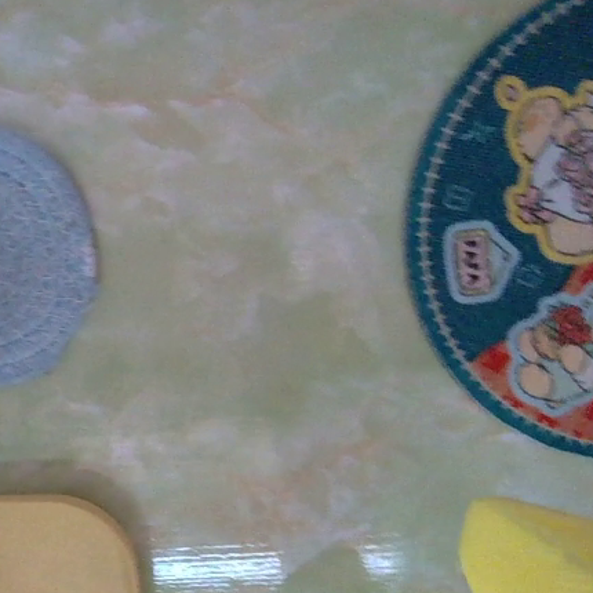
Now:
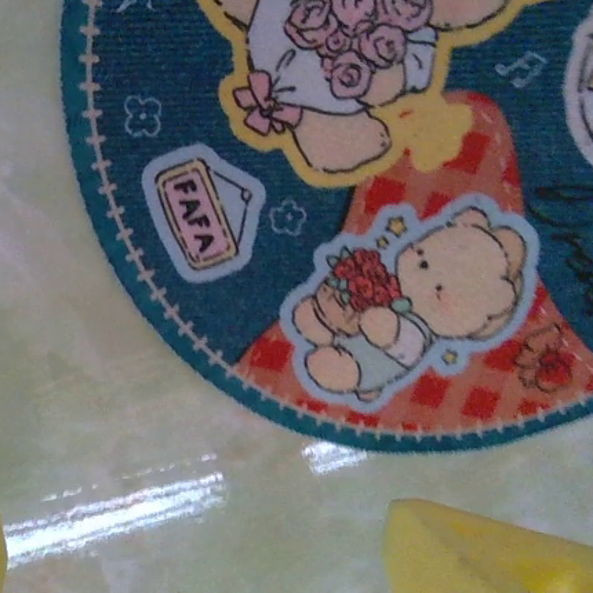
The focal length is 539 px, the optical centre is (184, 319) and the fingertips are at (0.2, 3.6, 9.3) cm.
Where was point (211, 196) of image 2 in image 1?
[484, 252]
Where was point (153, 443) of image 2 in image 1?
[396, 406]
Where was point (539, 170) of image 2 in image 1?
out of view
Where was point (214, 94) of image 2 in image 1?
[503, 194]
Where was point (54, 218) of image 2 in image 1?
[382, 245]
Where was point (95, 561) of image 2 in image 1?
[327, 484]
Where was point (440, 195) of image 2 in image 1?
out of view
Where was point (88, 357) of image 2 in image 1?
[374, 336]
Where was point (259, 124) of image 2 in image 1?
[525, 217]
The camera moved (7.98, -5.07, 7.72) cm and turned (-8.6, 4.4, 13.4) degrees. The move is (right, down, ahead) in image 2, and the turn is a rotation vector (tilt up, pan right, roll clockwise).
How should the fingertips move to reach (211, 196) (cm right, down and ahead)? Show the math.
Same point in image 1: (484, 252)
Lens distortion: small
Without the rotation = (484, 252) rotated by (8.6, -4.4, -13.4) degrees = (410, 108)
Disparity in x = 410 - 211 = 199 px
Pixels from centre = 410 - 184 = 226 px
Depth = (focal length × move right - pixels from centre × move ahead) / disparity = (539 × 7.98 - 226 × 7.72) / 199 = (4301.22 - 1744.72) / 199 = 2556.5 / 199 = 12.8 cm
Right of the camera = (x - centre x) × depth / focal length = (211 - 184) × 12.8 / 539 = 0.6 cm
Down from the camera = (y - centre y) × depth / focal length = (196 - 319) × 12.8 / 539 = -2.9 cm
Offset = (right, down, depth) - fingertips = (0.6, -2.9, 12.8) - (0.2, 3.6, 9.3) = (0.4, -6.5, 3.5) cm
Would the fingertips close on that exact spot? no
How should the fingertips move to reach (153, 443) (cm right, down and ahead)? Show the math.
Same point in image 1: (396, 406)
Lens distortion: small
Without the rotation = (396, 406) rotated by (8.6, -4.4, -13.4) degrees = (353, 279)
Disparity in x = 353 - 153 = 200 px
Pixels from centre = 353 - 184 = 169 px
Depth = (focal length × move right - pixels from centre × move ahead) / disparity = (539 × 7.98 - 169 × 7.72) / 200 = (4301.22 - 1304.68) / 200 = 2996.54 / 200 = 15.0 cm
Right of the camera = (x - centre x) × depth / focal length = (153 - 184) × 15.0 / 539 = -0.9 cm
Down from the camera = (y - centre y) × depth / focal length = (443 - 319) × 15.0 / 539 = 3.5 cm
Offset = (right, down, depth) - fingertips = (-0.9, 3.5, 15.0) - (0.2, 3.6, 9.3) = (-1.1, -0.1, 5.7) cm
Would the fingertips close on that exact spot? no
